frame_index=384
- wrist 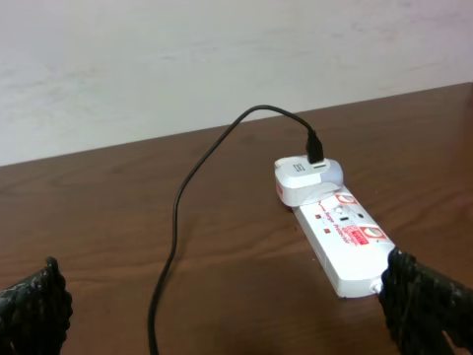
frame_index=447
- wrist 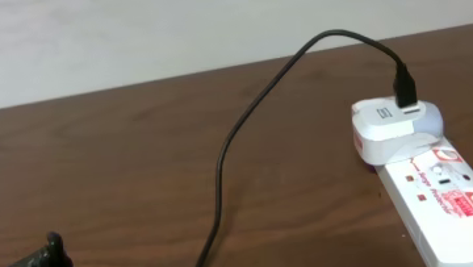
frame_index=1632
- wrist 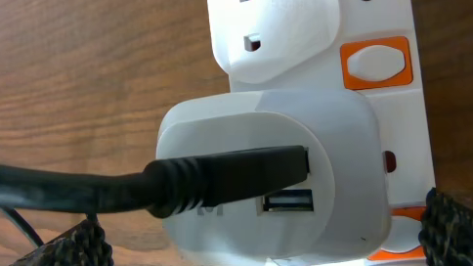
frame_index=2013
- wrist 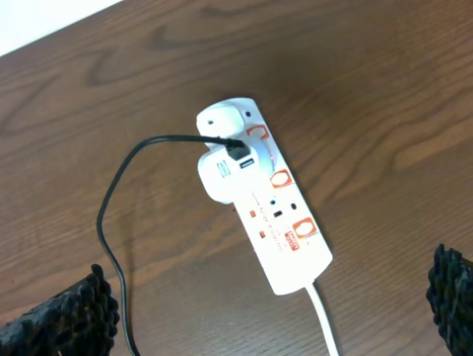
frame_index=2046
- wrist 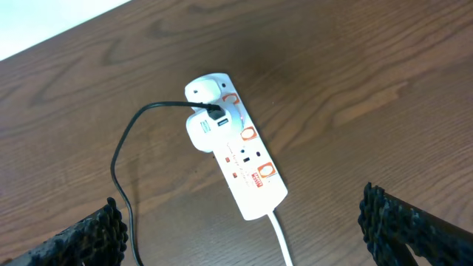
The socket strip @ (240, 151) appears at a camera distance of 31.6 cm.
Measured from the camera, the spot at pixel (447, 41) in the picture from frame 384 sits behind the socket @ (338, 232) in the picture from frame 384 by 30.2 cm.
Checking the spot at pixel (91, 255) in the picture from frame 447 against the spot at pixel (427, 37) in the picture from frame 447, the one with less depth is the spot at pixel (91, 255) in the picture from frame 447.
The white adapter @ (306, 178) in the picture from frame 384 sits 33.5 cm from the camera.
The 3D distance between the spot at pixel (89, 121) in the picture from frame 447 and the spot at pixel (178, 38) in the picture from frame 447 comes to 16.1 cm.
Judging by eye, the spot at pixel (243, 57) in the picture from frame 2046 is 37.5 cm from the camera.
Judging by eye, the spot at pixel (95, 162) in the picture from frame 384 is 55.6 cm from the camera.
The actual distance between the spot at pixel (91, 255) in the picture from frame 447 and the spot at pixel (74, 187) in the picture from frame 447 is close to 10.9 cm.
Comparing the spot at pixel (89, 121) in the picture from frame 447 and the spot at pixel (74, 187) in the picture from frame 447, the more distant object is the spot at pixel (89, 121) in the picture from frame 447.
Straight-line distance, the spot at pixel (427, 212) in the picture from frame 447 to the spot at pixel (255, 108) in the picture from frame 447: 25.9 cm.
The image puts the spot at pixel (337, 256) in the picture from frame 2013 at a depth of 31.8 cm.
